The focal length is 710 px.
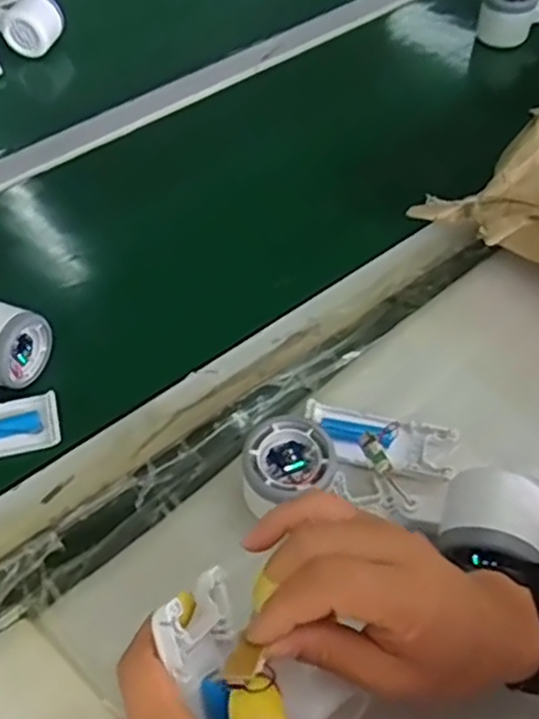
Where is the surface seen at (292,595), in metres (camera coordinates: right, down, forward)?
(0.009, 0.097, 0.298)

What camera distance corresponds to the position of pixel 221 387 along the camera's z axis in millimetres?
540

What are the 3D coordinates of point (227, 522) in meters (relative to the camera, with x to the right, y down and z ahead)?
(-0.028, 0.106, 0.468)

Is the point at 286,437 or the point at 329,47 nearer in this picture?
the point at 286,437

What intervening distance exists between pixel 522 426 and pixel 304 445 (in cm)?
18.1

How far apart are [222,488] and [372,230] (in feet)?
1.871

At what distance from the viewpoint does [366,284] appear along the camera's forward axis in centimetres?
64.7

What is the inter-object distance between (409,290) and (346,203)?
1.310ft

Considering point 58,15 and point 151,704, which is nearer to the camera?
point 151,704

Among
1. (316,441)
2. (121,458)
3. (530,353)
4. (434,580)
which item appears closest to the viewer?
(434,580)

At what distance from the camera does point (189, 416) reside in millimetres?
522

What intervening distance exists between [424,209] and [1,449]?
0.359 m

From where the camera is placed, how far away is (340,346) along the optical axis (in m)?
0.555

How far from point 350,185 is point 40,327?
527 mm

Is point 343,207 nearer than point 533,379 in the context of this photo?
No

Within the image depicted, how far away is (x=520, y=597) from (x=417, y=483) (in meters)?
0.143

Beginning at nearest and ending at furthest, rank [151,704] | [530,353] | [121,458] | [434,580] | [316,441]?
[151,704], [434,580], [316,441], [121,458], [530,353]

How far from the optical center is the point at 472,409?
53.9cm

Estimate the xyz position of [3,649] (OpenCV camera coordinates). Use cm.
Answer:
(-15.7, 17.0, 41.8)

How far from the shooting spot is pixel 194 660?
30.8 centimetres

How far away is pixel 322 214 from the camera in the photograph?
99.5cm

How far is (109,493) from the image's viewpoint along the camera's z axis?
19.23 inches

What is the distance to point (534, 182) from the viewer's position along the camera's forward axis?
503 millimetres
